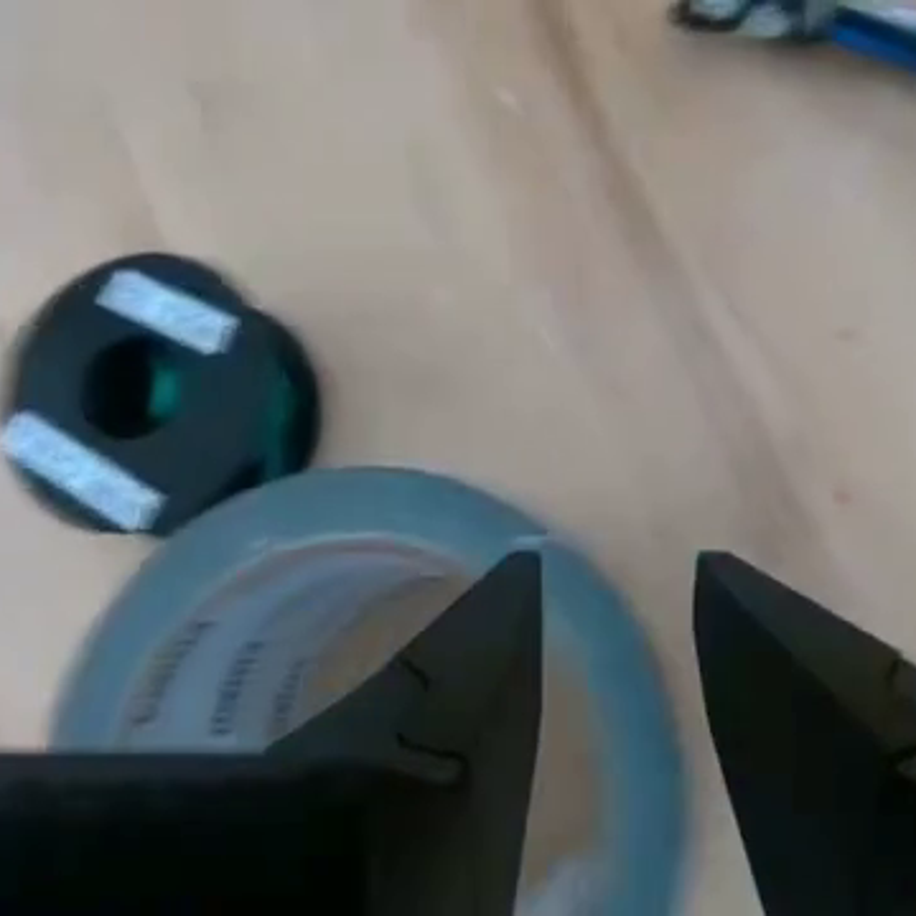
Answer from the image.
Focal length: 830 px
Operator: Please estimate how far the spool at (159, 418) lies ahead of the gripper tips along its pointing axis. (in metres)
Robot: Ignoring sideways offset, the spool at (159, 418) is ahead of the fingertips along the approach axis by 0.086 metres.
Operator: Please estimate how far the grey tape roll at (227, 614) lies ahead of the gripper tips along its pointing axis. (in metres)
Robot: Ignoring sideways offset, the grey tape roll at (227, 614) is ahead of the fingertips along the approach axis by 0.029 metres.
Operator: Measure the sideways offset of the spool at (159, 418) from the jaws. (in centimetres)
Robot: The lateral move that lines the hand up with the spool at (159, 418) is 10.1 centimetres left.
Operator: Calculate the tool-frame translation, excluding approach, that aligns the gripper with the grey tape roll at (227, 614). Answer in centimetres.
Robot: To line the gripper up with the grey tape roll at (227, 614) in its own frame, it should move 6.6 centimetres left and 2.2 centimetres down.
